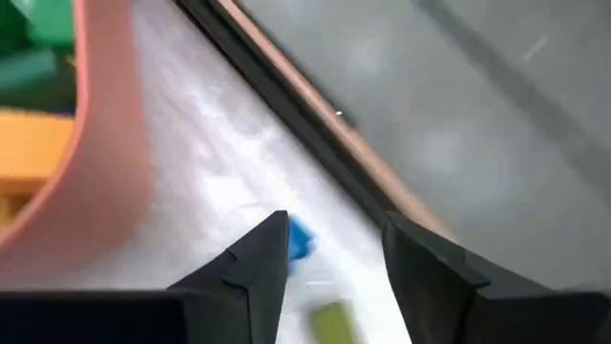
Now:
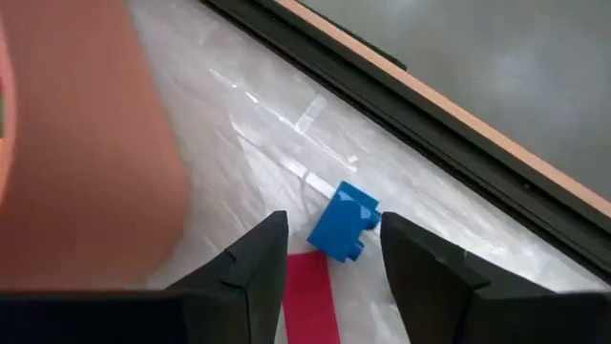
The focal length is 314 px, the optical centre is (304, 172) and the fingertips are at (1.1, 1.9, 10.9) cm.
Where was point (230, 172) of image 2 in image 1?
[192, 186]
